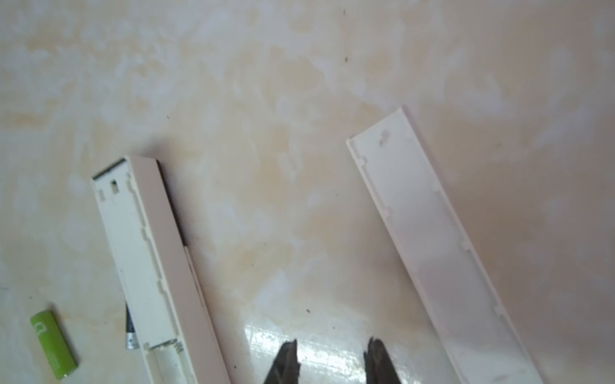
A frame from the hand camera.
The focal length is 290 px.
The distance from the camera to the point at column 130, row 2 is 0.189m.
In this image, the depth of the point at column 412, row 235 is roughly 0.125m.
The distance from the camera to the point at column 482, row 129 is 0.117m.
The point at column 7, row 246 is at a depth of 0.229m.
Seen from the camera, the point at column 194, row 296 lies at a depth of 0.158m.
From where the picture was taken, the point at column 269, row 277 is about 0.152m away.
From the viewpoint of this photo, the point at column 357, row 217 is 0.136m away.
